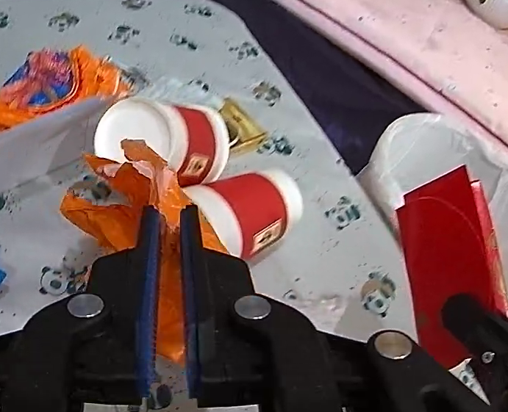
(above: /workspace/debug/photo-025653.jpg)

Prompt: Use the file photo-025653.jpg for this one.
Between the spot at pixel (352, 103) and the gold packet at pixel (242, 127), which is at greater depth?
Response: The spot at pixel (352, 103).

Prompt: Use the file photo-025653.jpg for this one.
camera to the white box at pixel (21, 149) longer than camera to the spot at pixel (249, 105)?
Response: No.

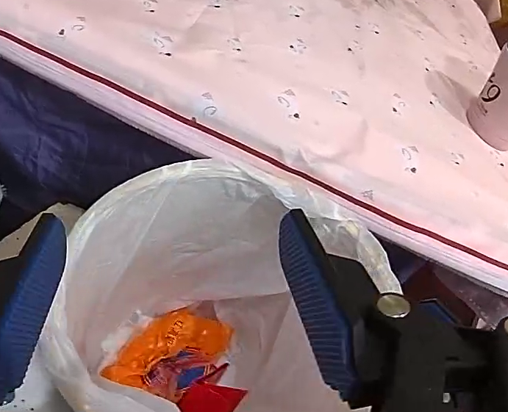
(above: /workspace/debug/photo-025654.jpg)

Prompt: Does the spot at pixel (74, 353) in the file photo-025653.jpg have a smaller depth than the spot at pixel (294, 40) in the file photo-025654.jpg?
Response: Yes.

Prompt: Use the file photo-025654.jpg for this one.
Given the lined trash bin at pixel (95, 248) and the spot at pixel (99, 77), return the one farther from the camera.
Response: The spot at pixel (99, 77).

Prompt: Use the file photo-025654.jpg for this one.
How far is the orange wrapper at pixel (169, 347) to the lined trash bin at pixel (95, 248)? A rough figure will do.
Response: 212mm.

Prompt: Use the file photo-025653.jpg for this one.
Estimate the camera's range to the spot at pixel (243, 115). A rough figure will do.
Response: 399mm.

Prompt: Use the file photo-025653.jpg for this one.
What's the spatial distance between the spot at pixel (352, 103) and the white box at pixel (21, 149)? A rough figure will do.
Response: 598mm.

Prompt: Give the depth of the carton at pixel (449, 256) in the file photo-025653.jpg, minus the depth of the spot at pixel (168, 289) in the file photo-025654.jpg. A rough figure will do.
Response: -252mm.

